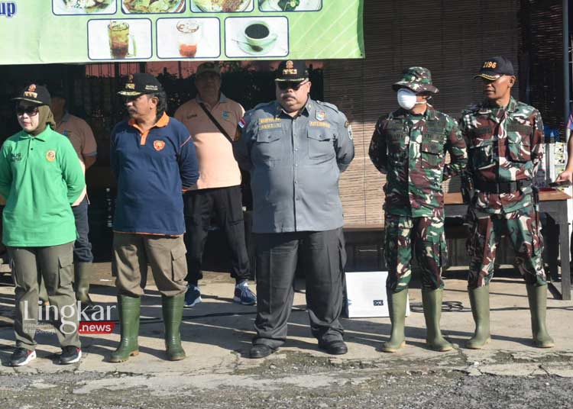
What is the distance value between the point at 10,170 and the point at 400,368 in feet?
9.51

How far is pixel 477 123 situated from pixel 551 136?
257 centimetres

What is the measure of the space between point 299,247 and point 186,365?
113cm

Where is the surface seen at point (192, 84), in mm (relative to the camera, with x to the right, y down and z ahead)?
(-935, -1202, 9773)

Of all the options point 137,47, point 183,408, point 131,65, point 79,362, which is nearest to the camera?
point 183,408

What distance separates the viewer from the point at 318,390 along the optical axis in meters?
5.92

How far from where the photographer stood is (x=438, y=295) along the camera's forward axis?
6.70 metres

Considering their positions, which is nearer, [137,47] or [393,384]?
[393,384]

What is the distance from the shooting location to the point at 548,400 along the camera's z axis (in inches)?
221

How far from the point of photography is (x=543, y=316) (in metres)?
6.75

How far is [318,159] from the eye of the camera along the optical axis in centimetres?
668

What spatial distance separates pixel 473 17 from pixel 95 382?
198 inches

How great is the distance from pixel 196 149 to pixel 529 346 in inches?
126

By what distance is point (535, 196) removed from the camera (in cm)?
682

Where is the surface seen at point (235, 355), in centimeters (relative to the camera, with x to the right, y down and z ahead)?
(-35, 104, 676)

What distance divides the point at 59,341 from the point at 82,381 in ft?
1.68

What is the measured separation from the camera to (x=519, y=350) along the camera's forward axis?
6.66 m

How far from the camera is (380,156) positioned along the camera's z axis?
22.4 feet

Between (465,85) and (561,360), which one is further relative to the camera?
(465,85)

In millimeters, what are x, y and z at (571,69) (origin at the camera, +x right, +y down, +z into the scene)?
(2771, -1313, 9531)

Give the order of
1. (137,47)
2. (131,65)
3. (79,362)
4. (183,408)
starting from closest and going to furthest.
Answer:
(183,408)
(79,362)
(137,47)
(131,65)

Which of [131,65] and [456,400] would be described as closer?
[456,400]

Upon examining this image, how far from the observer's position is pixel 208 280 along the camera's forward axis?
30.9 feet
